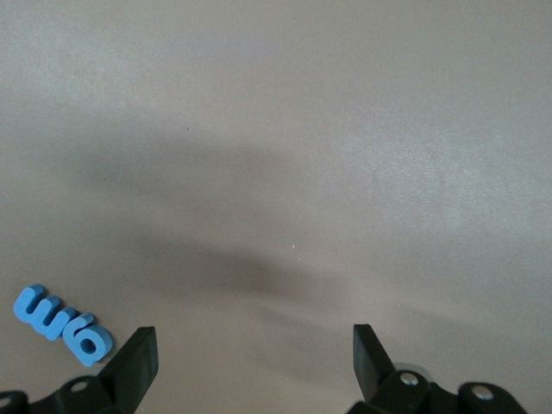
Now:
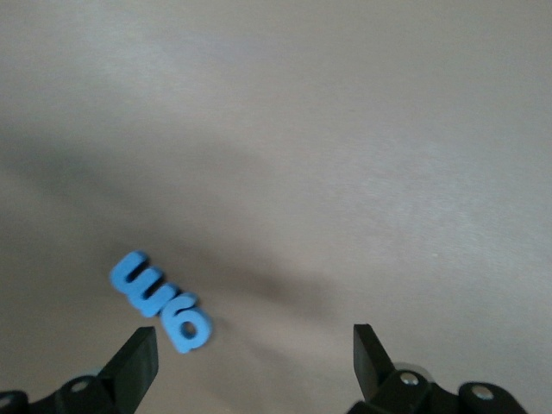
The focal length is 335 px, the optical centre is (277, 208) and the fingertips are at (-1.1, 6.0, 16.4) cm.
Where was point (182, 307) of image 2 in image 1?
[79, 327]
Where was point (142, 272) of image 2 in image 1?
[39, 303]
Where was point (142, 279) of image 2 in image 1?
[40, 309]
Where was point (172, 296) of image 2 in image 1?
[69, 319]
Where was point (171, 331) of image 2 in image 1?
[72, 349]
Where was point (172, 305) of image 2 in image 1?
[70, 327]
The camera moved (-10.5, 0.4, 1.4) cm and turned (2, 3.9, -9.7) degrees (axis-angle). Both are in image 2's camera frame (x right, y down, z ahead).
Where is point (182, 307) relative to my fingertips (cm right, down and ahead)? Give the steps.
In image 1: (79, 327)
Lens distortion: small
With the camera's turn undone = (79, 327) rotated by (-2, -3.9, 9.7) degrees = (25, 307)
Disparity in x = 25 - 182 = -157 px
Pixels from centre = 25 - 277 = -252 px
Depth = (focal length · move right - pixels from centre · move ahead) / disparity = (335 · (-10.5) - (-252) · 1.4) / (-157) = (-3517.5 - (-352.8)) / (-157) = -3164.7 / (-157) = 20.2 cm
Right of the camera = (x - centre x) · depth / focal length = (182 - 277) · 20.2 / 335 = -5.7 cm
Down from the camera = (y - centre y) · depth / focal length = (307 - 208) · 20.2 / 335 = 6.0 cm
From the fingertips = (right, down, depth) - fingertips = (-5.7, 6.0, 20.2) - (-1.1, 6.0, 16.4) = (-4.6, 0.0, 3.8) cm
Between the fingers? no
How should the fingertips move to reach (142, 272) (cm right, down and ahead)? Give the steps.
In image 1: (39, 303)
Lens distortion: small
With the camera's turn undone = (39, 303) rotated by (-2, -3.9, 9.7) degrees = (-14, 275)
Disparity in x = -14 - 142 = -156 px
Pixels from centre = -14 - 277 = -291 px
Depth = (focal length · move right - pixels from centre · move ahead) / disparity = (335 · (-10.5) - (-291) · 1.4) / (-156) = (-3517.5 - (-407.4)) / (-156) = -3110.1 / (-156) = 19.9 cm
Right of the camera = (x - centre x) · depth / focal length = (142 - 277) · 19.9 / 335 = -8.0 cm
Down from the camera = (y - centre y) · depth / focal length = (272 - 208) · 19.9 / 335 = 3.8 cm
From the fingertips = (right, down, depth) - fingertips = (-8.0, 3.8, 19.9) - (-1.1, 6.0, 16.4) = (-6.9, -2.2, 3.5) cm
Between the fingers? no
